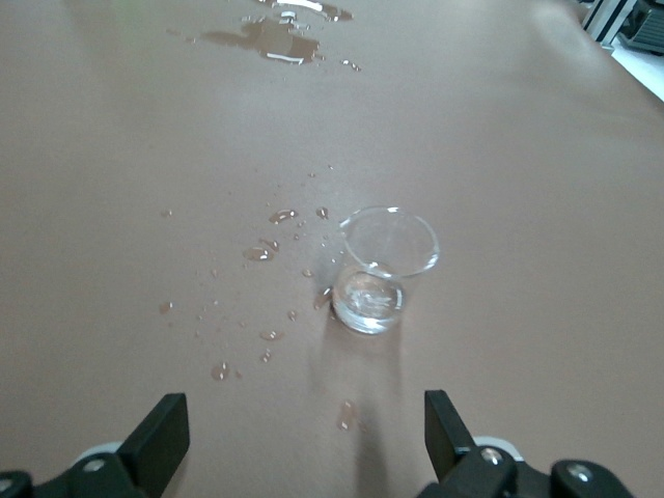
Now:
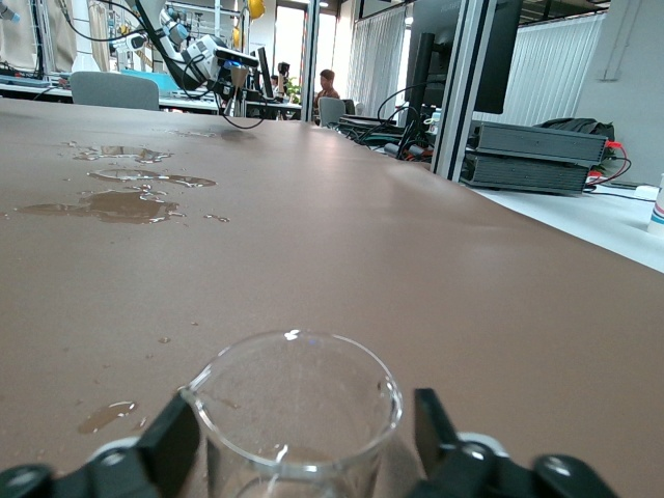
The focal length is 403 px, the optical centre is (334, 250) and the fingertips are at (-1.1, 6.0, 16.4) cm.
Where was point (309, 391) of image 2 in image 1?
[395, 240]
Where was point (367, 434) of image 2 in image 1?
[419, 267]
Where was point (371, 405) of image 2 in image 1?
[424, 255]
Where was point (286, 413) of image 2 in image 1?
[381, 246]
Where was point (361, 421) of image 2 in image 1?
[417, 261]
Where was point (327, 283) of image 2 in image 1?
[429, 150]
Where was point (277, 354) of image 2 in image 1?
[383, 218]
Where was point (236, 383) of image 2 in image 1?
[359, 227]
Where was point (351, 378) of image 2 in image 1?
[418, 239]
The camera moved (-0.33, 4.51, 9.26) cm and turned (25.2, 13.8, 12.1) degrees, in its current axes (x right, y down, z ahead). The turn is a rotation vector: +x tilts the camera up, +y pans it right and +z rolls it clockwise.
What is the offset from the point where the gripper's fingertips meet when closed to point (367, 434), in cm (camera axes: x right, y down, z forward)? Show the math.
Match in image 1: (419, 267)
Lens distortion: small, but the point shifts too little to triangulate reliably
Depth by eye ≈ 15.2 cm
Right of the camera = (x - centre x) · depth / focal length = (367 - 334) · 15.2 / 403 = 1.2 cm
Down from the camera = (y - centre y) · depth / focal length = (434 - 250) · 15.2 / 403 = 6.9 cm
From the fingertips = (right, down, depth) - fingertips = (1.2, 6.9, 15.2) - (-1.1, 6.0, 16.4) = (2.3, 0.9, -1.2) cm
Would closing now pinch that exact spot? maybe
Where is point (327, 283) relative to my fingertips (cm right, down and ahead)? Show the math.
Match in image 1: (429, 150)
Lens distortion: small
Without the rotation = (429, 150) rotated by (-25.2, -13.8, -12.1) degrees = (325, 323)
Disparity in y = 323 - 283 = 40 px
Pixels from centre = 323 - 250 = 73 px
Depth = (focal length · move down - pixels from centre · move ahead) / disparity = (403 · 4.51 - 73 · 9.26) / 40 = (1817.53 - 675.98) / 40 = 1141.55 / 40 = 28.5 cm
Right of the camera = (x - centre x) · depth / focal length = (327 - 334) · 28.5 / 403 = -0.5 cm
Down from the camera = (y - centre y) · depth / focal length = (283 - 250) · 28.5 / 403 = 2.3 cm
From the fingertips = (right, down, depth) - fingertips = (-0.5, 2.3, 28.5) - (-1.1, 6.0, 16.4) = (0.6, -3.7, 12.1) cm
Would closing now pinch that exact spot? no
